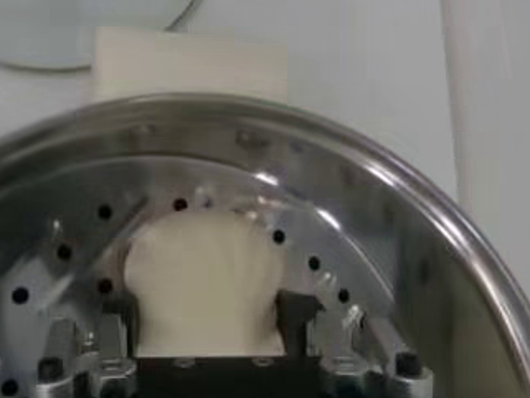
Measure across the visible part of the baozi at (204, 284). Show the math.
Real span ~ 6.8 cm
Endpoints: (126, 284), (281, 284)
Apparent span = 281 - 126 = 155 px
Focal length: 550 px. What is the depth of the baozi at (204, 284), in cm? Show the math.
Depth = focal length * real span / apparent span = 550 * 6.8 / 155 = 24.1 cm
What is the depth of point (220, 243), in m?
0.24
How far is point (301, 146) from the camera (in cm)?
20.9
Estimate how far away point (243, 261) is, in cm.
24.1
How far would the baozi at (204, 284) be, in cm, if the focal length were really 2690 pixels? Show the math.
Depth = focal length * real span / apparent span = 2690 * 6.8 / 155 = 118.0 cm
